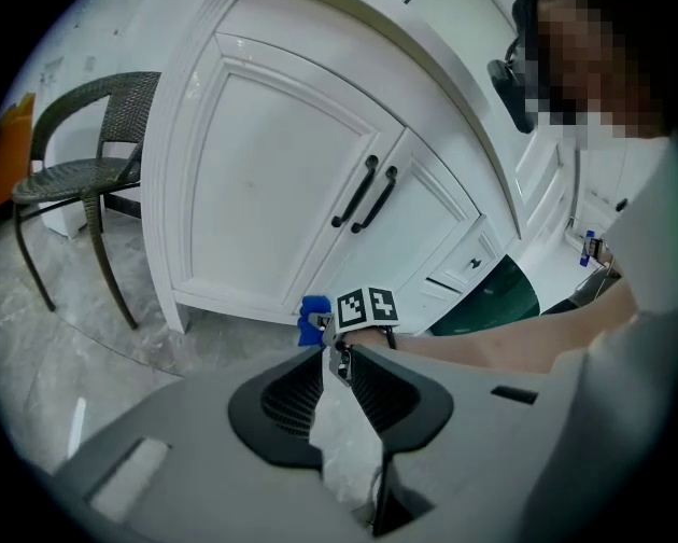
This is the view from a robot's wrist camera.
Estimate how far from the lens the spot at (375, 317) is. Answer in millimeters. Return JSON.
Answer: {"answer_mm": 214}
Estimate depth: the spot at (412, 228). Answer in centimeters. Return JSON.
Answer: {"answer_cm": 30.8}
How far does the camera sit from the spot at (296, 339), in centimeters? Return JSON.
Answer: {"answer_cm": 56.8}
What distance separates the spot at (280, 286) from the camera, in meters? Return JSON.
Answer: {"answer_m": 0.331}
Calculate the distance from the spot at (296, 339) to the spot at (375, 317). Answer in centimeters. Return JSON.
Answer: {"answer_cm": 45.3}
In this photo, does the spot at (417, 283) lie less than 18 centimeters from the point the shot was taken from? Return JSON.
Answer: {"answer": false}
